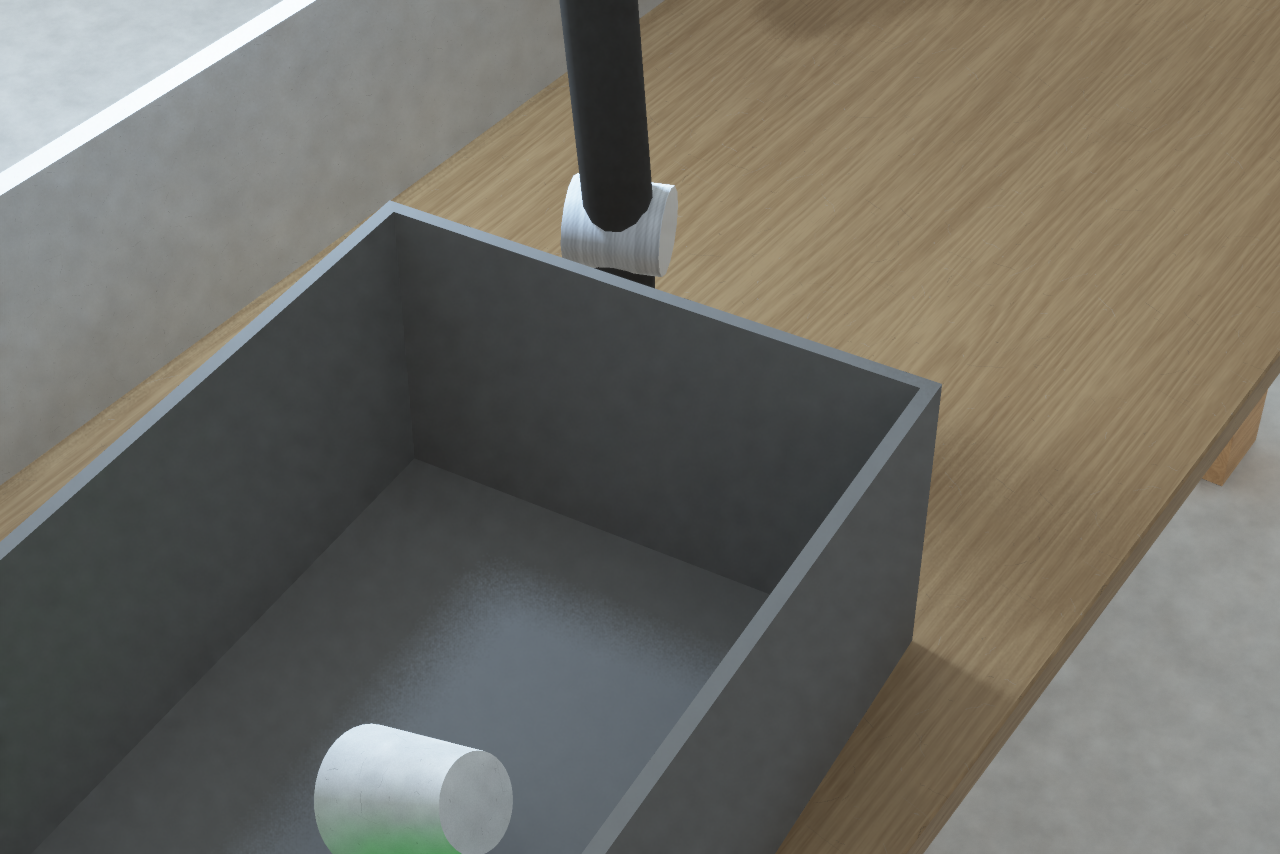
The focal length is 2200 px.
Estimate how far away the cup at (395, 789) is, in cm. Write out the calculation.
Actual size ~ 11.4 cm
Endpoints: (315, 789), (511, 789)
Size in pixels = 511 - 315 = 196 px
Depth = focal length * actual size / size in pixels = 2200 * 11.4 / 196 = 128.0 cm
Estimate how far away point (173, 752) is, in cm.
138.3
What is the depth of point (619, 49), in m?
1.438
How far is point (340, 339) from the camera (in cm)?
145.2
